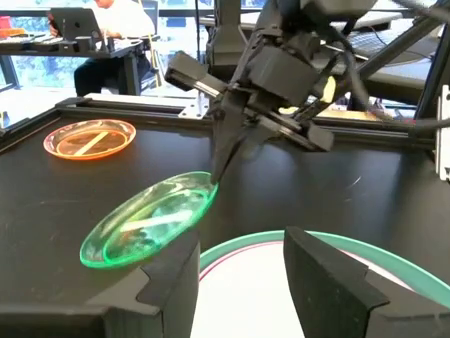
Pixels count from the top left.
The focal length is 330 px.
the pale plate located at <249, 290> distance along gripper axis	0.125 meters.
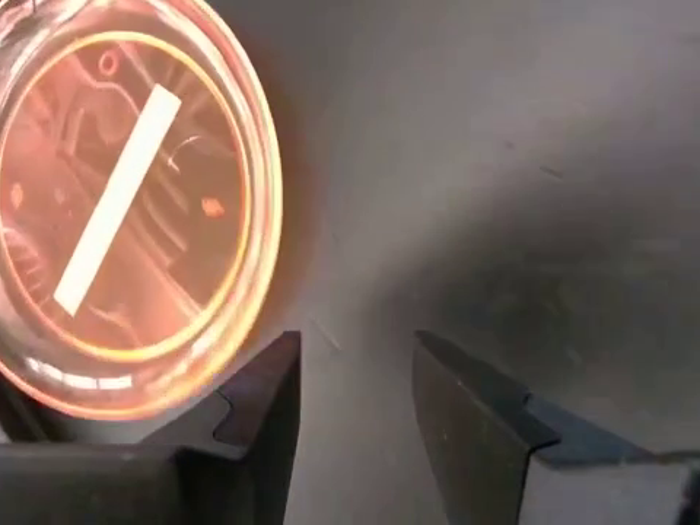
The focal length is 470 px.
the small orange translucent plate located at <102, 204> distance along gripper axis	0.082 meters.
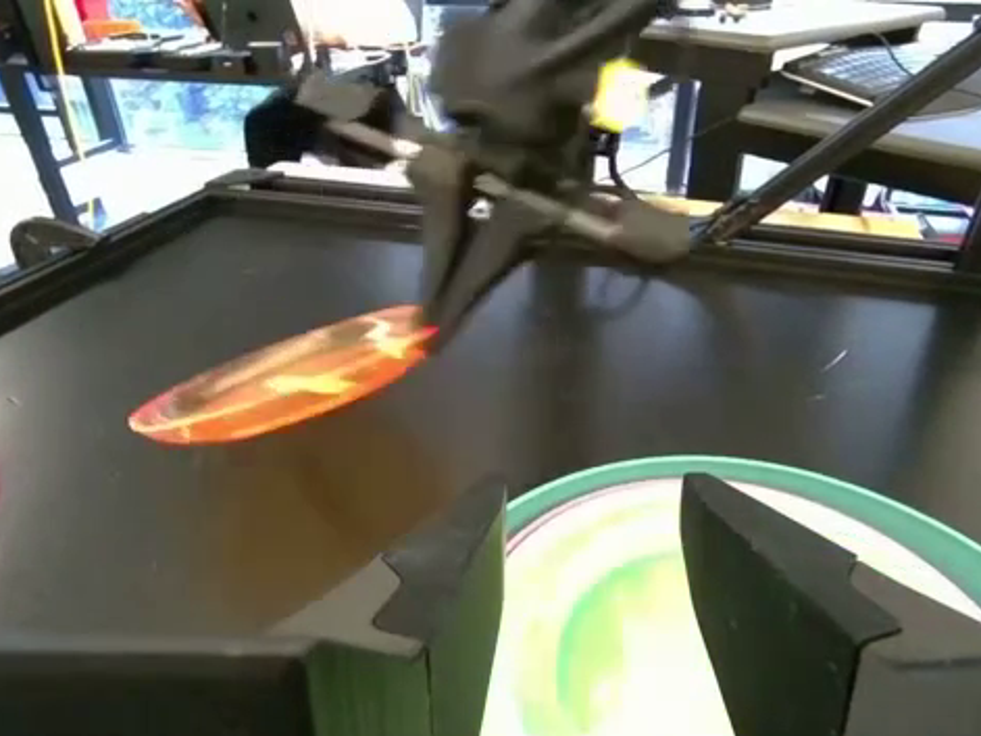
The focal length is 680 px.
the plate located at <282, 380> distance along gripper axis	0.148 meters.
